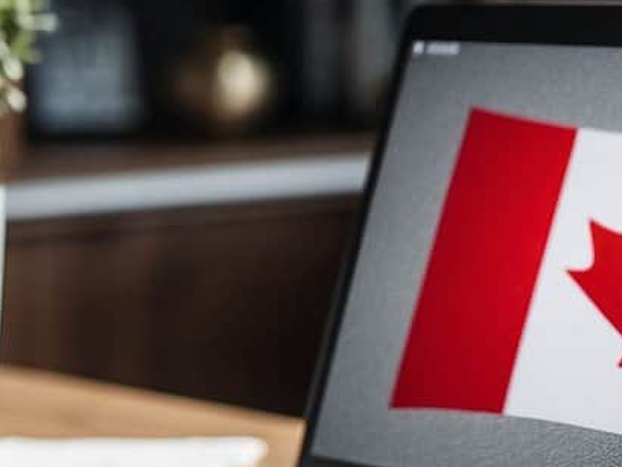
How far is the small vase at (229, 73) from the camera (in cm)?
306.1
